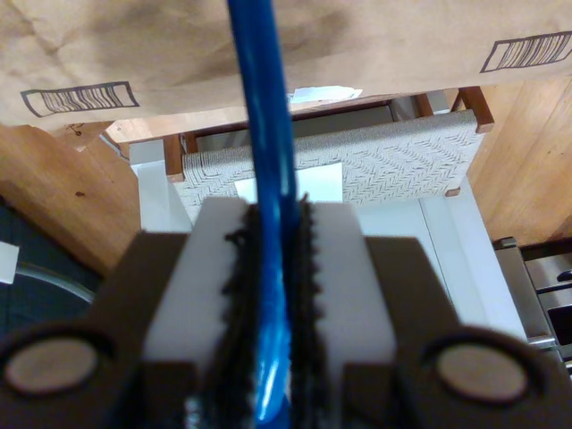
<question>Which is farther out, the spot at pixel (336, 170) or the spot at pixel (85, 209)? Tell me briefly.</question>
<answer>The spot at pixel (85, 209) is further.</answer>
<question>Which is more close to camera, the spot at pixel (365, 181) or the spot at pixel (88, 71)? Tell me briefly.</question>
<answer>The spot at pixel (88, 71).</answer>
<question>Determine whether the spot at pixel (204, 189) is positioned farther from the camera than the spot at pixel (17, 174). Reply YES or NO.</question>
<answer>NO</answer>
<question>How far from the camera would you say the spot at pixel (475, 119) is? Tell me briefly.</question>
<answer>1.25 meters, roughly.</answer>
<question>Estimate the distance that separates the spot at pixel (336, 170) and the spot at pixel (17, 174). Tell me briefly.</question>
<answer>About 1.03 meters apart.</answer>
